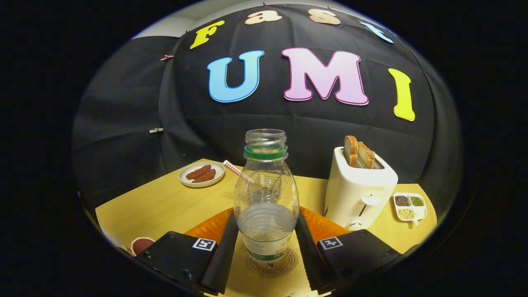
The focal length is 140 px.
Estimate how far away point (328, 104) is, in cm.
45.0
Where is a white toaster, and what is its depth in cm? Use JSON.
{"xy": [360, 188], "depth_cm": 17.9}
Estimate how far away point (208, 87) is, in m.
0.60
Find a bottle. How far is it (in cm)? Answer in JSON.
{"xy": [266, 198], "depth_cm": 9.5}
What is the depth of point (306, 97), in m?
0.47
